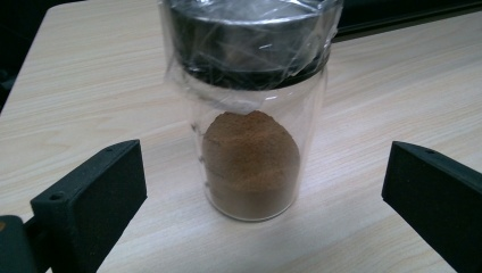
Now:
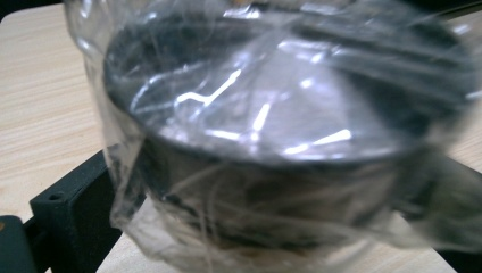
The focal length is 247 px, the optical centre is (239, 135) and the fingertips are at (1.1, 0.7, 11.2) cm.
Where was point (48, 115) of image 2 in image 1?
[88, 83]
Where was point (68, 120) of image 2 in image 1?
[104, 87]
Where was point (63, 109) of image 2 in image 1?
[99, 80]
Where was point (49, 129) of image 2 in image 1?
[89, 93]
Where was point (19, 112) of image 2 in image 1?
[66, 80]
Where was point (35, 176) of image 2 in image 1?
[82, 124]
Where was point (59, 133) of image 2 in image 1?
[97, 97]
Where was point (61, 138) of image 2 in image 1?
[100, 99]
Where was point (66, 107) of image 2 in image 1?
[102, 78]
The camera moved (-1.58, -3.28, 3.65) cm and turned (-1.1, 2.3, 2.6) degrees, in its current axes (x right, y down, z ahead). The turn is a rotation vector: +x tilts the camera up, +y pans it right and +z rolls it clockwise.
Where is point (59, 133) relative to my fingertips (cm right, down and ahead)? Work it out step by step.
Same point in image 1: (97, 97)
Lens distortion: small
Without the rotation = (97, 97) rotated by (1.1, -2.3, -2.6) degrees = (81, 98)
Parallax in y = 98 - 133 = -35 px
Pixels from centre = 98 - 135 = -37 px
Depth = (focal length × move down - pixels from centre × move ahead) / parallax = (247 × (-3.28) - (-37) × 3.65) / (-35) = (-810.16 - (-135.05)) / (-35) = -675.11 / (-35) = 19.3 cm
Right of the camera = (x - centre x) × depth / focal length = (59 - 239) × 19.3 / 247 = -14.1 cm
Down from the camera = (y - centre y) × depth / focal length = (133 - 135) × 19.3 / 247 = -0.2 cm
Offset = (right, down, depth) - fingertips = (-14.1, -0.2, 19.3) - (1.1, 0.7, 11.2) = (-15.2, -0.9, 8.1) cm
Would the fingertips close on that exact spot? no
